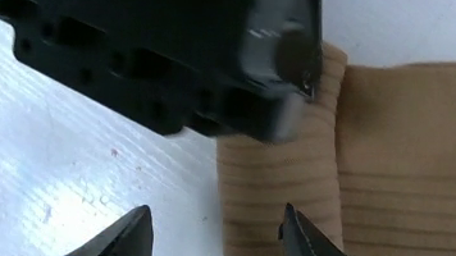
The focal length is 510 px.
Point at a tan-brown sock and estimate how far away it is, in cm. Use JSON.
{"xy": [261, 176], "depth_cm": 17.5}
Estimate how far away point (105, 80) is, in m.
0.10
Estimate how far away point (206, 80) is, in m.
0.09
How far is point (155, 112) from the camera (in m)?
0.10
